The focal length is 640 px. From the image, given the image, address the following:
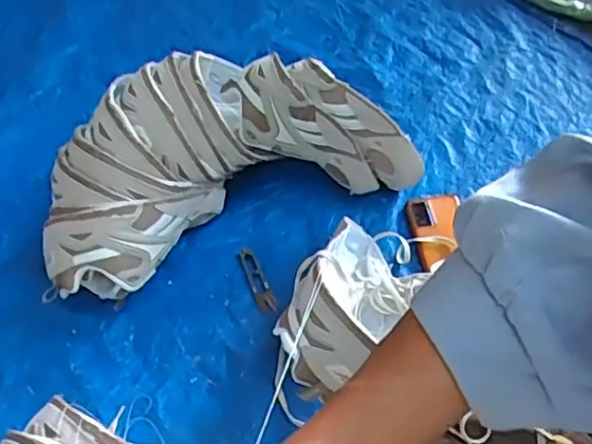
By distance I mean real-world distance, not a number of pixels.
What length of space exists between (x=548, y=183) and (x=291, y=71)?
535 mm

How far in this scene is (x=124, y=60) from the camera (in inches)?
43.08

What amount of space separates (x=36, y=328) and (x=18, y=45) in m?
0.56

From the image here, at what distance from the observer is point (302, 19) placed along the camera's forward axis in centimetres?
113.8

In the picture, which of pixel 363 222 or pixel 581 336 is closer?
pixel 581 336

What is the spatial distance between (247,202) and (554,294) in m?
0.65

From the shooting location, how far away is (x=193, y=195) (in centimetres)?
78.3

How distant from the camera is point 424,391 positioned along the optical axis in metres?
0.26

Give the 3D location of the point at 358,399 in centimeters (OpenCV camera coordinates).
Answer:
(2.5, 7.1, 25.5)

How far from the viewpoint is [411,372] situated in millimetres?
256

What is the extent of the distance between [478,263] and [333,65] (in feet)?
2.71

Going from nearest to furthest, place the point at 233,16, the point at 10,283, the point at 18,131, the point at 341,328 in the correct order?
the point at 341,328, the point at 10,283, the point at 18,131, the point at 233,16

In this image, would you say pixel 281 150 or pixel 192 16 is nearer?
pixel 281 150

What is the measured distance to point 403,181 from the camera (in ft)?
2.84

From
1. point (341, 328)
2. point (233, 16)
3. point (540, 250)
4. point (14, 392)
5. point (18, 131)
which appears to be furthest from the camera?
point (233, 16)

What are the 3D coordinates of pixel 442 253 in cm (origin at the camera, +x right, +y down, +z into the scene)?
(18.9, 4.0, 82.1)

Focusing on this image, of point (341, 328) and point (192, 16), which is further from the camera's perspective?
point (192, 16)

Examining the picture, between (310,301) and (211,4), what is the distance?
729mm

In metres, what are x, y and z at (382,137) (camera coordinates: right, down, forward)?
(0.111, -0.108, 0.817)

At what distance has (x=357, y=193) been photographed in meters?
0.89

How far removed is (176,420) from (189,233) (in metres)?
0.26

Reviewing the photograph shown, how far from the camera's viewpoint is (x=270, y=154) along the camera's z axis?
2.753 ft

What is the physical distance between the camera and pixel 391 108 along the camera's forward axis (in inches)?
39.52
